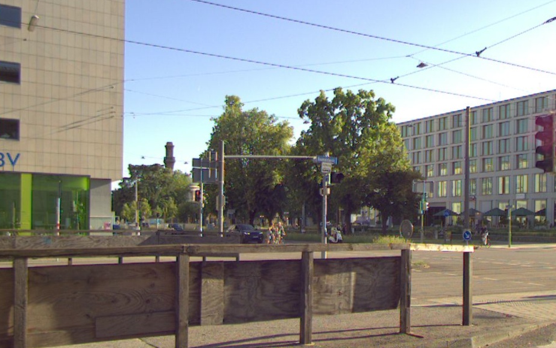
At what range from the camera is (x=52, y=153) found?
37.9 meters

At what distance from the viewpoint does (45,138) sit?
37.7 m

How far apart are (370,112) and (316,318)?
205ft

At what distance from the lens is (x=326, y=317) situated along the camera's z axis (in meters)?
8.09

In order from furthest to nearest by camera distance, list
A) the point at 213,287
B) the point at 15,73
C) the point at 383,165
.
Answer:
the point at 383,165, the point at 15,73, the point at 213,287

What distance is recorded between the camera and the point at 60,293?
17.3ft

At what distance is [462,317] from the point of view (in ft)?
26.2

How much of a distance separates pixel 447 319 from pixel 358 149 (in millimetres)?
52683

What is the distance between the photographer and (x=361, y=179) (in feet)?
203

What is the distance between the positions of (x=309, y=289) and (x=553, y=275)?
1166 cm

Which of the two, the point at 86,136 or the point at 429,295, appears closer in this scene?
the point at 429,295

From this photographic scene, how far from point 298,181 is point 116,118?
35660mm

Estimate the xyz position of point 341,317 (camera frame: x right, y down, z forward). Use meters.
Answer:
(0.88, 1.91, 8.03)

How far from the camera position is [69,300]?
5.31 m

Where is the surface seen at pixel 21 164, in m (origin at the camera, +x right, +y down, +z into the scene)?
(-15.70, -0.52, 37.02)

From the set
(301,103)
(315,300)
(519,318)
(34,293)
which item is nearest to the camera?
(34,293)

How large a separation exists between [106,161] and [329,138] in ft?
106

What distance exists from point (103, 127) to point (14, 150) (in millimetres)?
7232

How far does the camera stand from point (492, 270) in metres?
16.8

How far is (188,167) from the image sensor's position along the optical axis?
34.9m

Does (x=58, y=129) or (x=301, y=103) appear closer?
(x=58, y=129)

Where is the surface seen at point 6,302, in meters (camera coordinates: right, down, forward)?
(-2.31, 1.06, 5.08)
